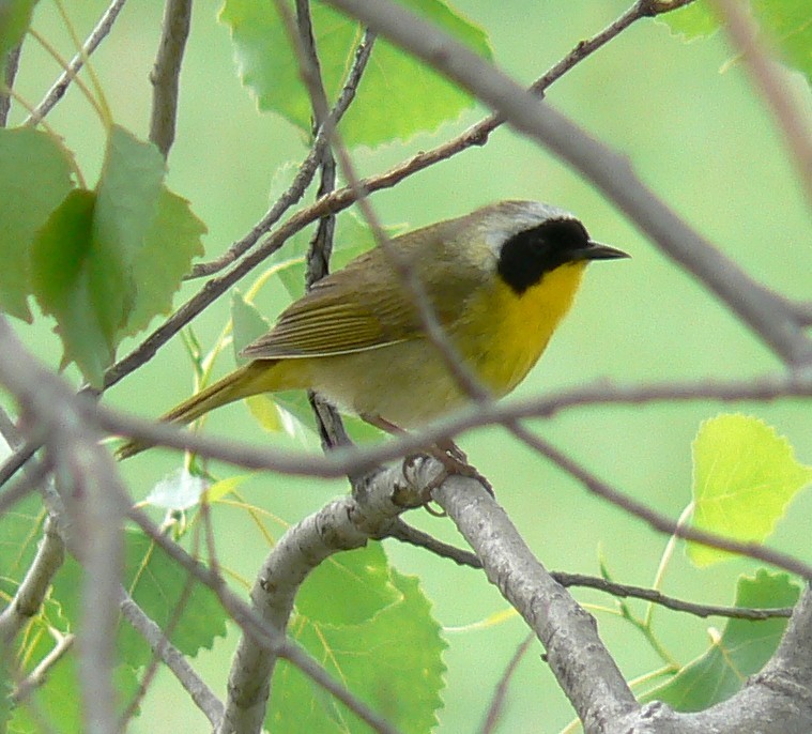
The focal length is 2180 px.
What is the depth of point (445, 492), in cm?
34.9
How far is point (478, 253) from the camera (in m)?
0.477
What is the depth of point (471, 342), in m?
0.455
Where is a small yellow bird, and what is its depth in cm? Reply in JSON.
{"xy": [384, 325], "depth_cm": 46.4}
